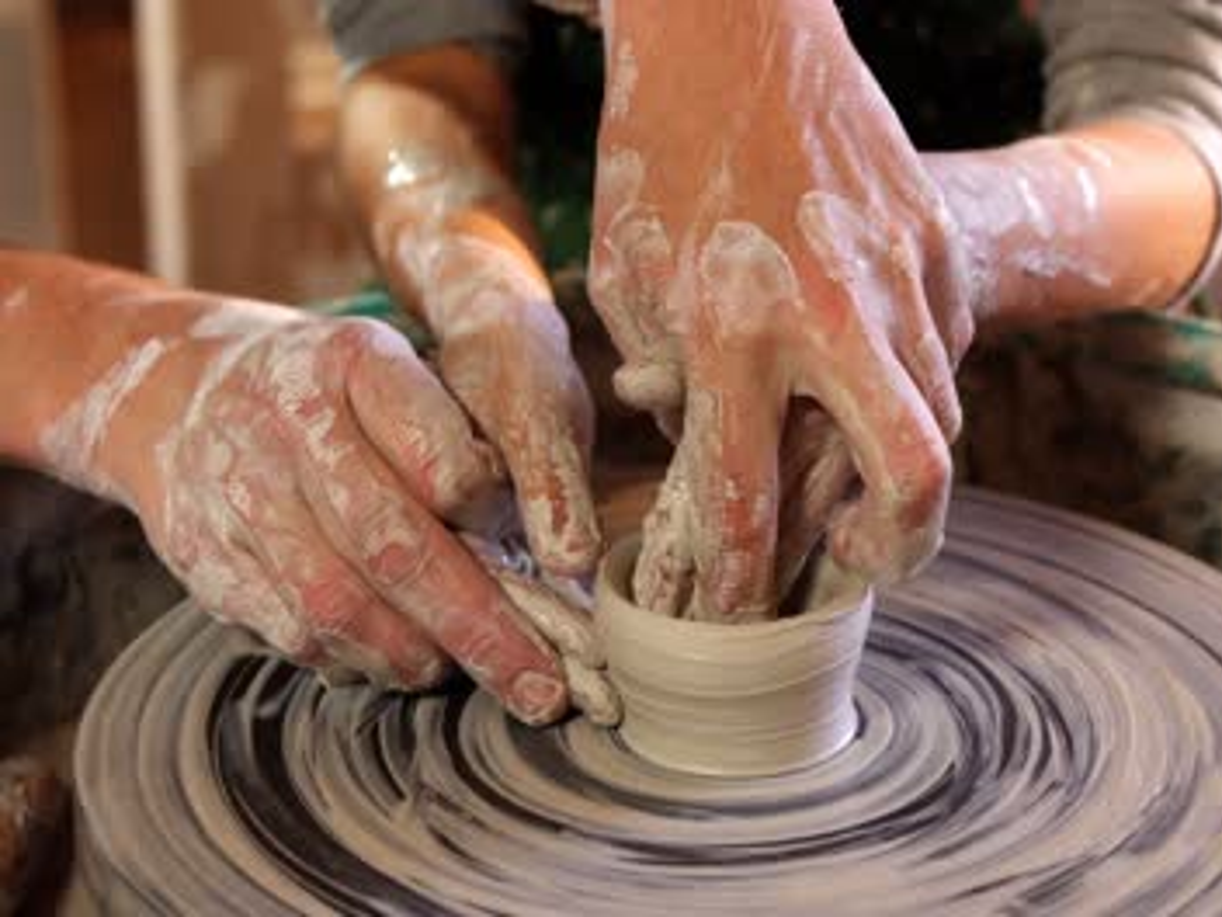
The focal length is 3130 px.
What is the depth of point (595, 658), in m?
1.125
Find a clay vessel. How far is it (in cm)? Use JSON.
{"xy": [734, 675], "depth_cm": 108.6}
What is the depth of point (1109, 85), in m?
1.399
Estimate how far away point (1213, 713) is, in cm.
115.2
